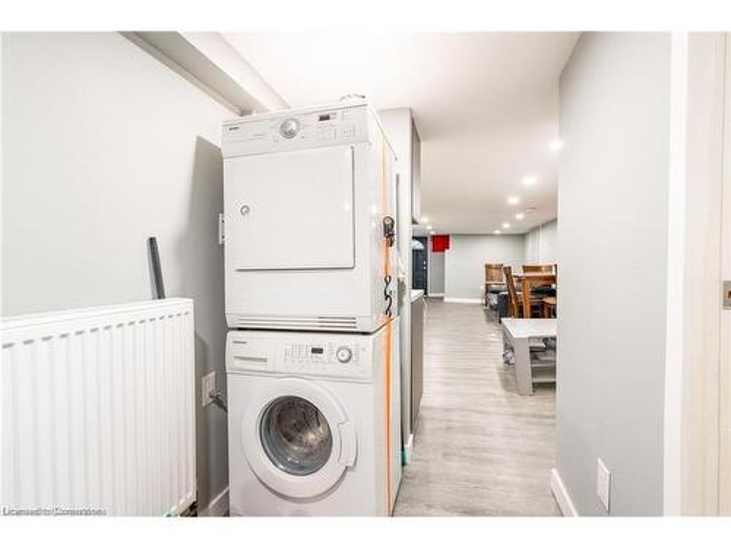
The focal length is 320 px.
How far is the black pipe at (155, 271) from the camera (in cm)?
125.6
